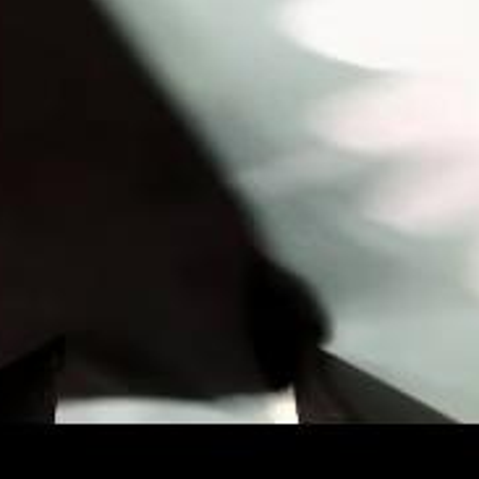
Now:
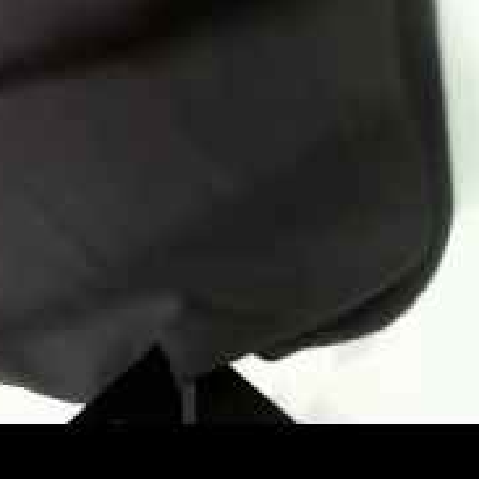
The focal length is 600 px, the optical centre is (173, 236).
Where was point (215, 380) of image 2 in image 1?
on the gripper
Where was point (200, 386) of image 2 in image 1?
on the gripper
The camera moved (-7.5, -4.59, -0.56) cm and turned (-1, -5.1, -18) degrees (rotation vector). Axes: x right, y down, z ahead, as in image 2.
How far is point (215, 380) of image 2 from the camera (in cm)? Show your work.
Match in image 1: it moves with the camera, so can't triangulate
Depth ≈ 15.6 cm
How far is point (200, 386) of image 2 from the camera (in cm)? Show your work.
Match in image 1: it moves with the camera, so can't triangulate
Depth ≈ 15.5 cm
